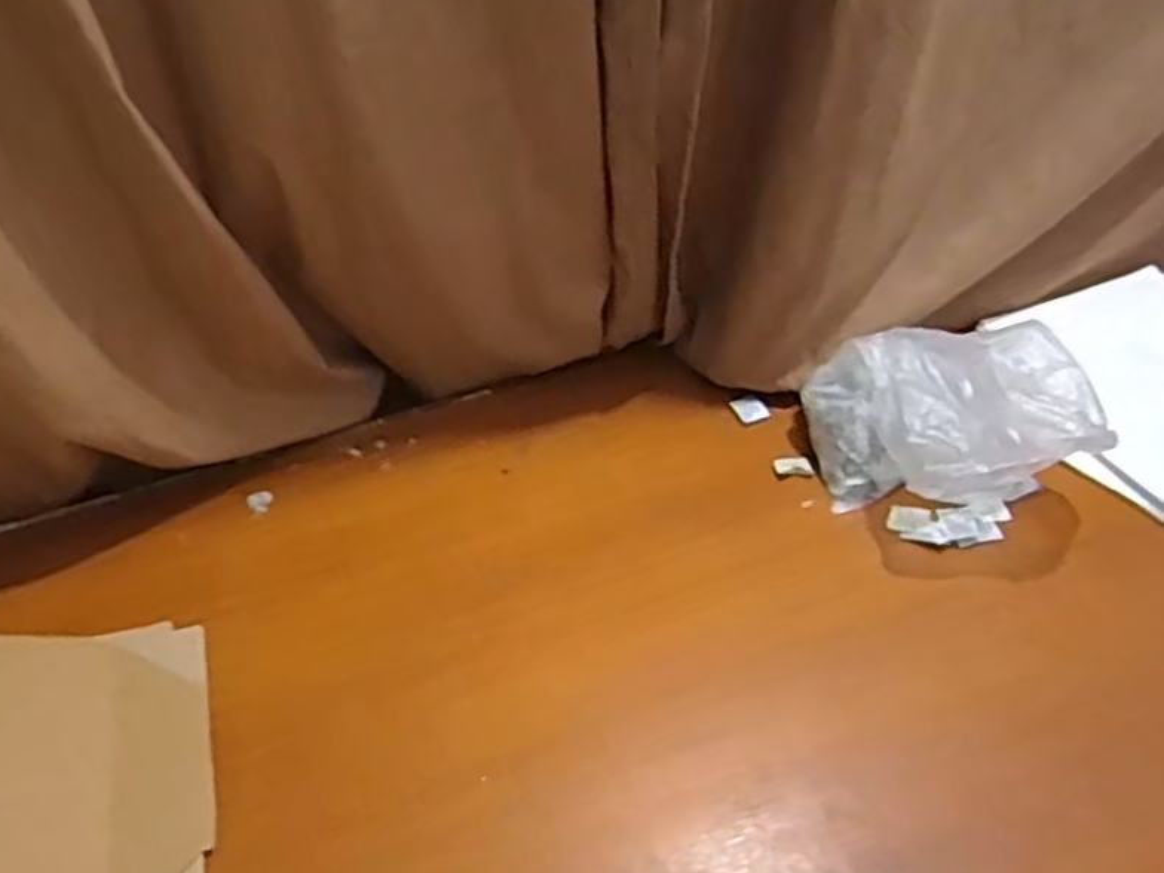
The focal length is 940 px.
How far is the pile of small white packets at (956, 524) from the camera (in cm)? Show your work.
Opposite edges: (885, 525), (1012, 518)
Real size ≈ 11.4 cm
Size in pixels = √((1012 − 885)² + (525 − 518)²) = 127 px
Depth = focal length × real size ÷ size in pixels = 940 × 11.4 ÷ 127 = 84.4 cm
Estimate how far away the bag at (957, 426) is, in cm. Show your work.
Opposite edges: (806, 426), (1103, 408)
Real size ≈ 26.2 cm
Size in pixels = √((1103 − 806)² + (426 − 408)²) = 298 px
Depth = focal length × real size ÷ size in pixels = 940 × 26.2 ÷ 298 = 82.6 cm
